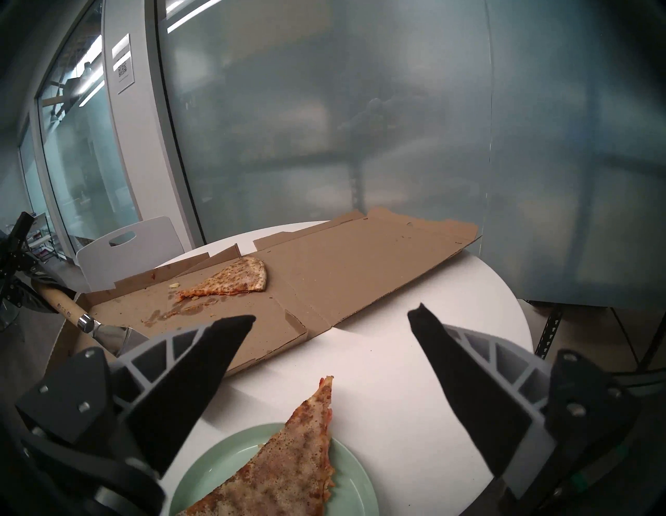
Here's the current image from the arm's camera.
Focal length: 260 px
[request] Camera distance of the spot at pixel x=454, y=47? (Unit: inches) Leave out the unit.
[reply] 23.7
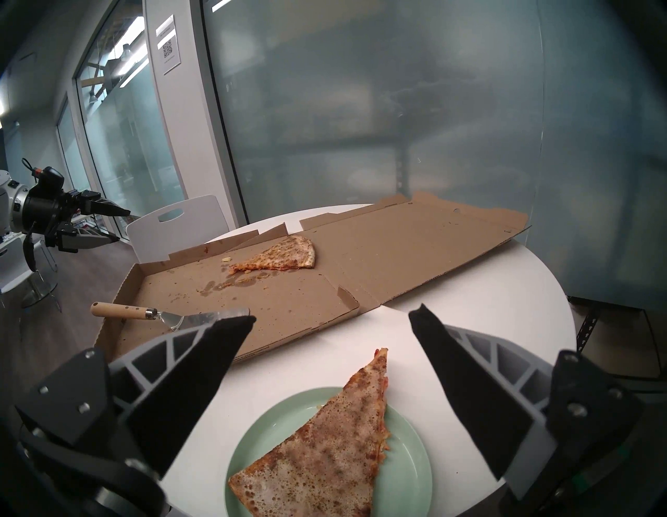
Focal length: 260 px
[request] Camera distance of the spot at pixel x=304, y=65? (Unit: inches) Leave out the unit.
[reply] 35.2
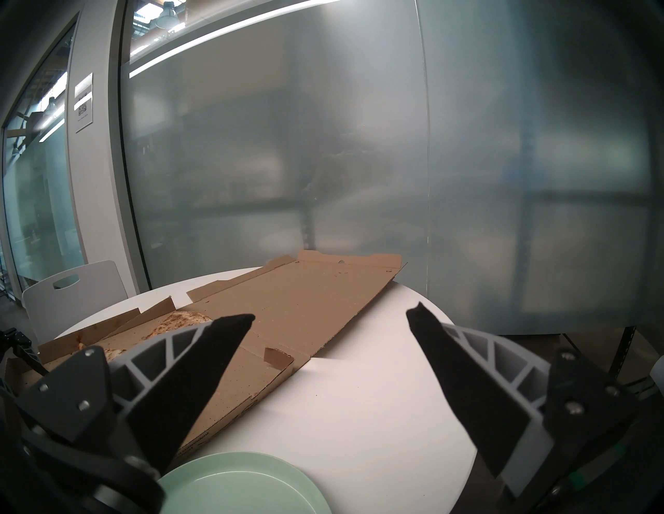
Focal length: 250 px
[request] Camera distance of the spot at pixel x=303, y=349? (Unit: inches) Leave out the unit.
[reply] 16.3
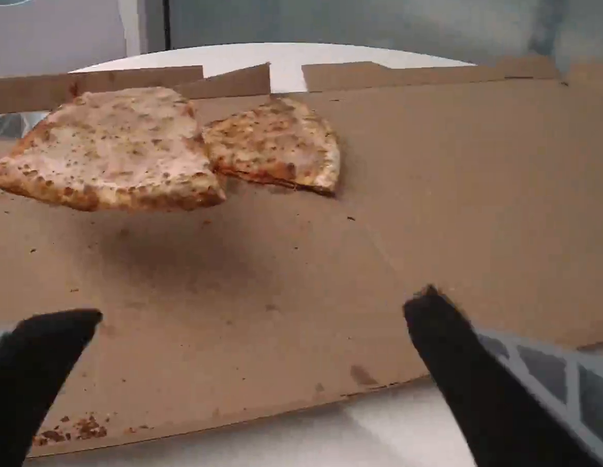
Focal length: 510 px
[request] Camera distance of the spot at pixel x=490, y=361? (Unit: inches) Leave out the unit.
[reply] 3.3
